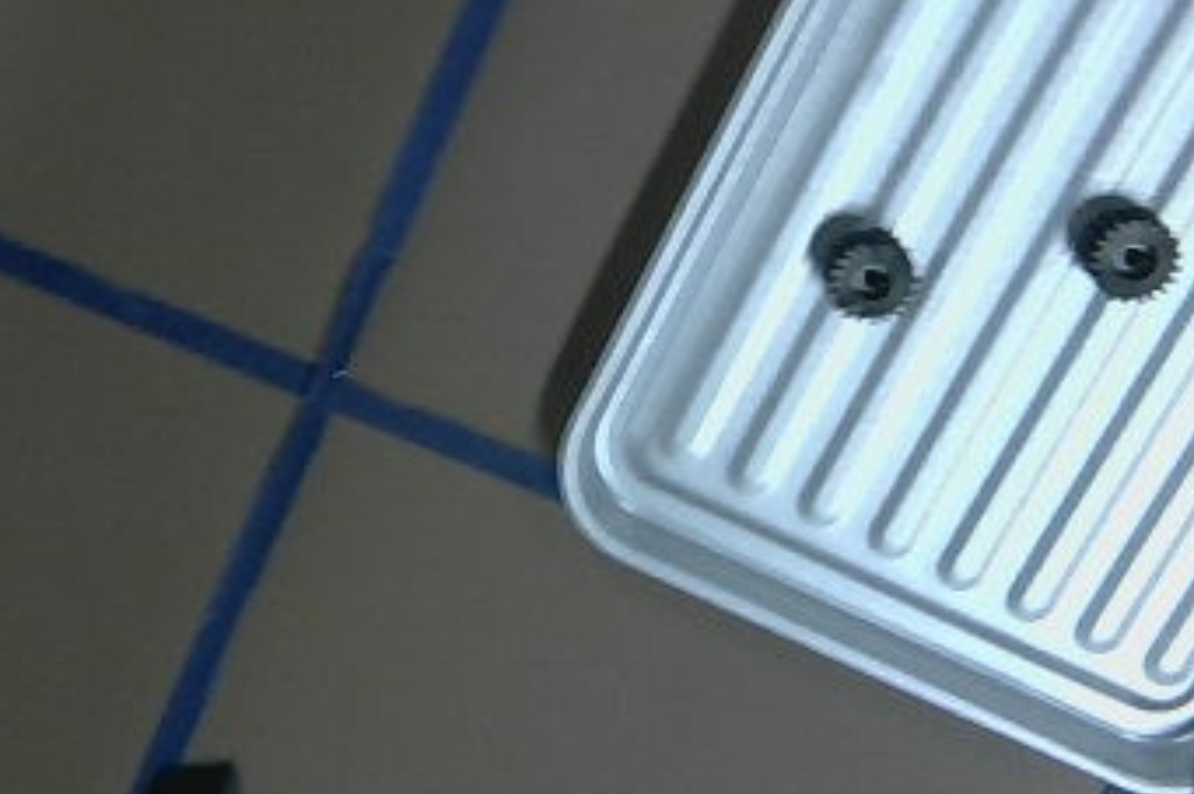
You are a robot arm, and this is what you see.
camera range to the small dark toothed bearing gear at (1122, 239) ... 387 mm
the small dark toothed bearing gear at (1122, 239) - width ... 20 mm
